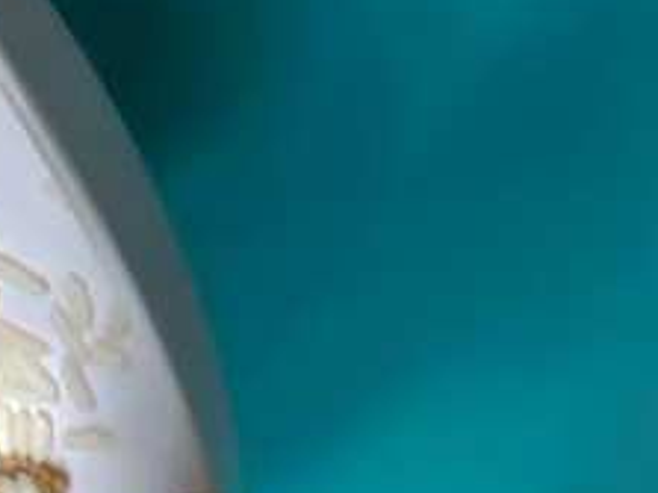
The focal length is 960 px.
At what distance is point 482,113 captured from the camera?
0.18 m

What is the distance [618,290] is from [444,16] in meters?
0.06

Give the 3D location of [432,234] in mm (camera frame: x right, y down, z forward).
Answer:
(20, -2, 195)

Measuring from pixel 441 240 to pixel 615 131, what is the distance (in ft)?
0.13

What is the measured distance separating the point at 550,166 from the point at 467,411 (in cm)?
5.7

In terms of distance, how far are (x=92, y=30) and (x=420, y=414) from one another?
10.8cm

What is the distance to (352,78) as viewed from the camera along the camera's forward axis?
18.7 cm

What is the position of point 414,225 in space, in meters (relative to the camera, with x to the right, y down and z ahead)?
(0.017, -0.004, 0.195)

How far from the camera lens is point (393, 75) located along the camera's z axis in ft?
0.60

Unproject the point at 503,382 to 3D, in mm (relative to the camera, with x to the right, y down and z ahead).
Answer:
(35, 28, 203)

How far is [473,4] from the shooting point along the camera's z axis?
0.577ft

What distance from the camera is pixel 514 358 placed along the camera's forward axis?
20.0 centimetres

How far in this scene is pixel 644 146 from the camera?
7.03 inches

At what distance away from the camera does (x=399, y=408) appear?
21.1 centimetres

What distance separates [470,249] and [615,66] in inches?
1.74

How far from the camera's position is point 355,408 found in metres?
0.21

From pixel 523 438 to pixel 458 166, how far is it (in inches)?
2.39

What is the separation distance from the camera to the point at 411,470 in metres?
0.22
